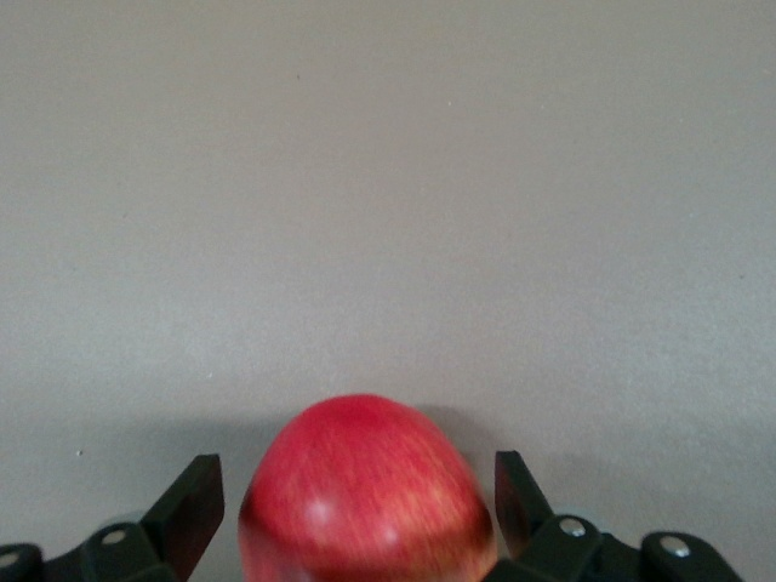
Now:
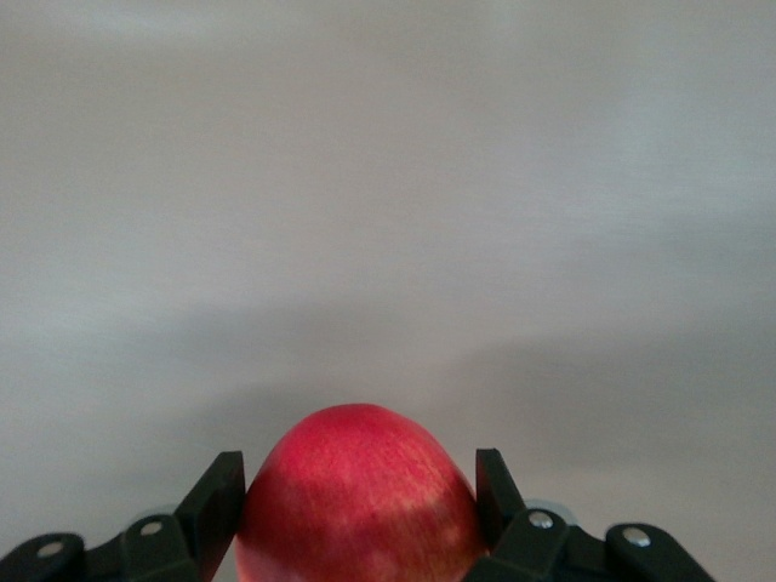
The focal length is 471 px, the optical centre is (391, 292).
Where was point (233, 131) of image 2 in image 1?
[519, 56]
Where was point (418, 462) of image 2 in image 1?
moved
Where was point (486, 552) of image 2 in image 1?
on the gripper
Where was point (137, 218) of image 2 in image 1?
[374, 144]
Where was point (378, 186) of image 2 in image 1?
[724, 128]
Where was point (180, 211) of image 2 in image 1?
[432, 140]
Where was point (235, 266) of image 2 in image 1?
[498, 212]
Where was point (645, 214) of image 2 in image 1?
out of view
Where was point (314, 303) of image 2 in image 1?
[612, 274]
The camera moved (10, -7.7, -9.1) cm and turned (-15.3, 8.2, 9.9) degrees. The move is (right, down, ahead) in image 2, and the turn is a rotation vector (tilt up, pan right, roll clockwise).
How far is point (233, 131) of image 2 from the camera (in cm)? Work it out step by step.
Match in image 1: (519, 56)
Lens distortion: small
Corrected for the turn = (519, 56) rotated by (15.3, -8.2, -9.9) degrees = (406, -139)
Parallax in y = -139 − 131 = -270 px
Pixels from centre = -139 − 292 = -431 px
Depth = (focal length × move down − pixels from centre × move ahead) ÷ parallax = (471 × (-7.7) − (-431) × (-9.1)) ÷ (-270) = (-3626.7 − 3922.1) ÷ (-270) = -7548.8 ÷ (-270) = 28.0 cm
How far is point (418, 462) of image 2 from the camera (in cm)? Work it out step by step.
Match in image 1: it moved, so can't triangulate
Depth ≈ 13.5 cm
